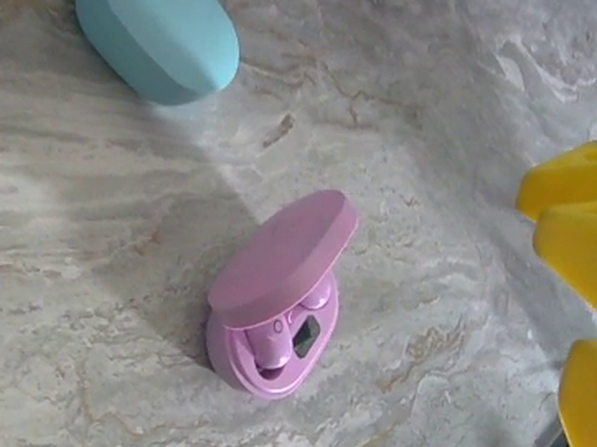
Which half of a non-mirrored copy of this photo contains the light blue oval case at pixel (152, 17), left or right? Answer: left
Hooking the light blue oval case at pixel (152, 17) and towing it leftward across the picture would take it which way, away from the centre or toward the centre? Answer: away from the centre
